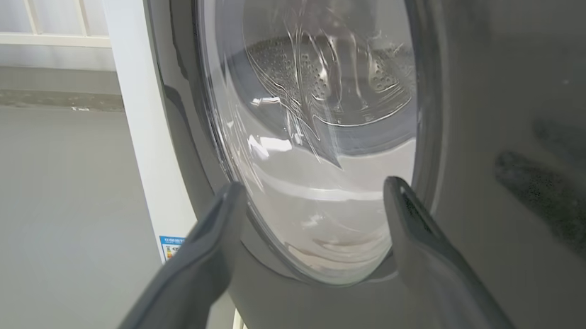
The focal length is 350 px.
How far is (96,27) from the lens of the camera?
120.9 centimetres

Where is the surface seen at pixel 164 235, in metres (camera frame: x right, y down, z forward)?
(-0.204, 0.113, 0.586)

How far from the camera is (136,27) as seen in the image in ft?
1.323

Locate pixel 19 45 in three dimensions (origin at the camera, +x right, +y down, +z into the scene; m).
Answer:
(-1.027, -0.446, 1.328)

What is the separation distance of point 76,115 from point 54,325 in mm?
838

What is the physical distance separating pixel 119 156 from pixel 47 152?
204 millimetres

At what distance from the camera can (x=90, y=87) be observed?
1264mm

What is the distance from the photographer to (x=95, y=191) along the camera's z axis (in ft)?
2.921

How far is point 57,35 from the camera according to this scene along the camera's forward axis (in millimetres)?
1238

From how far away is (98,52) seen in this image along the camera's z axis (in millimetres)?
1329

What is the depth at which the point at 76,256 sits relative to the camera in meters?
0.721

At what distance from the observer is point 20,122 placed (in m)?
1.182

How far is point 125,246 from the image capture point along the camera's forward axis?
0.745 m

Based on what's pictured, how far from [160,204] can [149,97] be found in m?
0.175

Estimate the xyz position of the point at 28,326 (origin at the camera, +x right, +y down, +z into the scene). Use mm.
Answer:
(-418, 256, 600)
